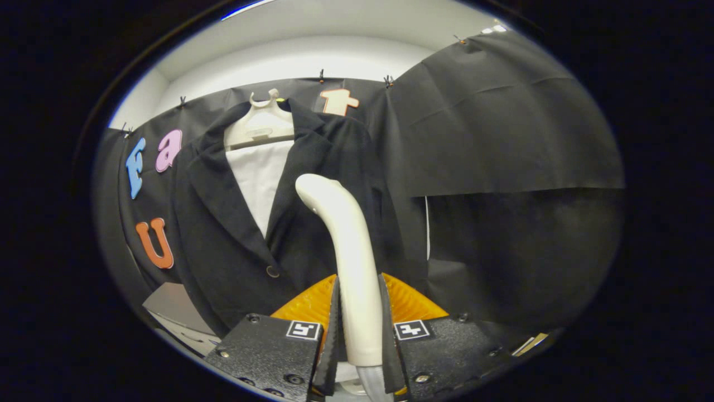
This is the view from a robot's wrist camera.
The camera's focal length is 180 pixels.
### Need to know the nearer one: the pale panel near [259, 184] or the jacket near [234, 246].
I'd say the jacket.

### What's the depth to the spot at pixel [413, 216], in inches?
The depth is 32.1 in.

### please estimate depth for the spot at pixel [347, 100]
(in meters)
0.775 m, roughly.

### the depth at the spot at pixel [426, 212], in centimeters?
Maybe 83.7 cm.

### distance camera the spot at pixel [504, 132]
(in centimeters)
34.4 cm.

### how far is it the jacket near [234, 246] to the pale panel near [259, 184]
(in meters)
Estimated: 0.110 m.

